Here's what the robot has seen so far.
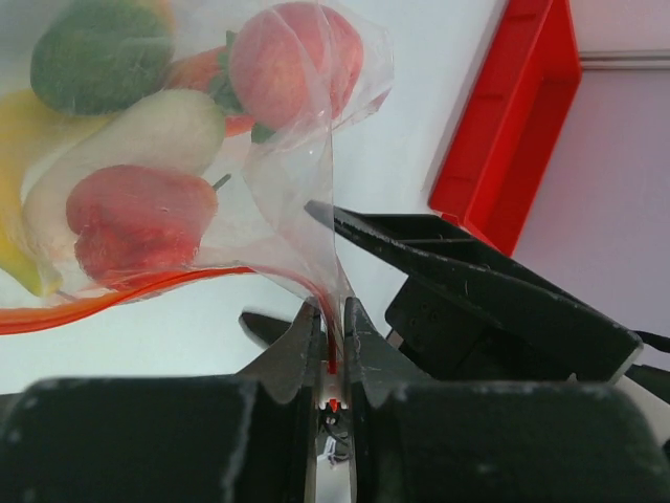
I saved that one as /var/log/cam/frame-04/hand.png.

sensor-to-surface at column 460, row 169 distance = 662 millimetres
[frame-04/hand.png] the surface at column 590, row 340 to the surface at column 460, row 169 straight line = 551 millimetres
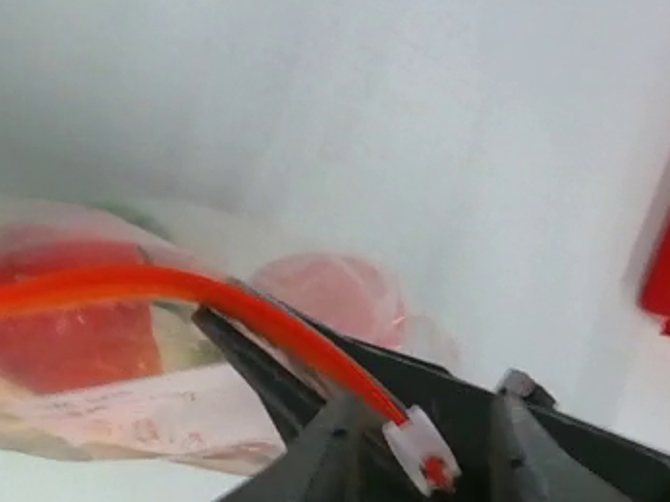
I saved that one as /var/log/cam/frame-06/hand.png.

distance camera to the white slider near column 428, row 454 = 174 millimetres
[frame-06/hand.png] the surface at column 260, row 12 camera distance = 463 millimetres
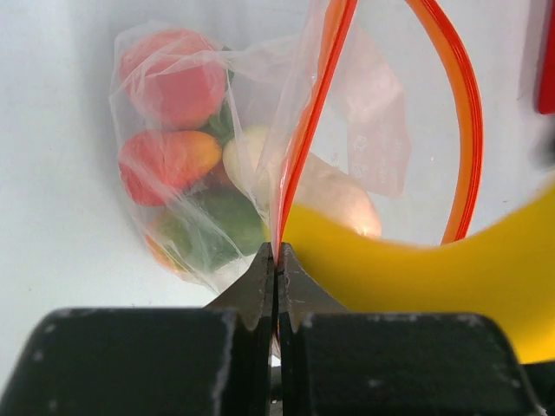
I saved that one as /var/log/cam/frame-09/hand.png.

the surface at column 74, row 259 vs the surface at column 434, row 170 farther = the surface at column 434, row 170
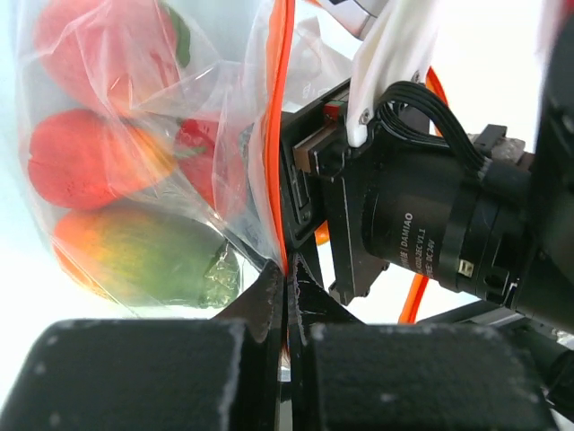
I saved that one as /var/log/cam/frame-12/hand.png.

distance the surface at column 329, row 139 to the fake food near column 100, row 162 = 172 millimetres
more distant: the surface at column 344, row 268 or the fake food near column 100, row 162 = the fake food near column 100, row 162
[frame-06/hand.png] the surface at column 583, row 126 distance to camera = 625 millimetres
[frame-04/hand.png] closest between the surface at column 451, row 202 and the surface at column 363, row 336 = the surface at column 363, row 336
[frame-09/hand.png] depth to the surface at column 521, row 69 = 423 millimetres
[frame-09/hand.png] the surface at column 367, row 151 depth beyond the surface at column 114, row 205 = 74 millimetres
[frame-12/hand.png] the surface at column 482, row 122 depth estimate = 373 millimetres
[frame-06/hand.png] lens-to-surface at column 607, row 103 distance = 636 millimetres
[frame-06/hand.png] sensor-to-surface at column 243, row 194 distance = 471 millimetres
